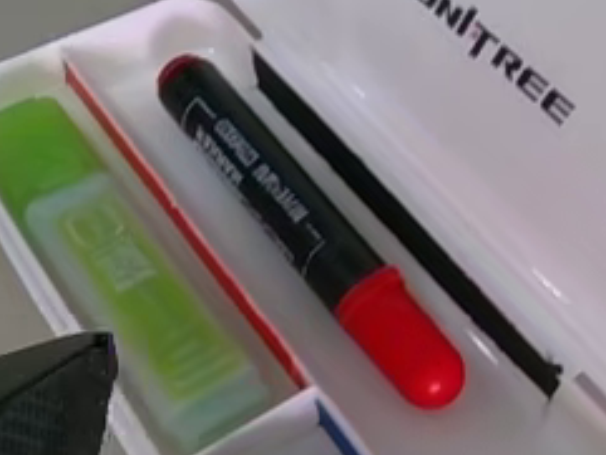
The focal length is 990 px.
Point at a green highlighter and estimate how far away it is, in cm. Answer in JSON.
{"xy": [197, 385], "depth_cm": 23.5}
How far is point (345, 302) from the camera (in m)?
0.24
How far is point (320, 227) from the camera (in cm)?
24.9
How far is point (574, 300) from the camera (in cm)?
23.7
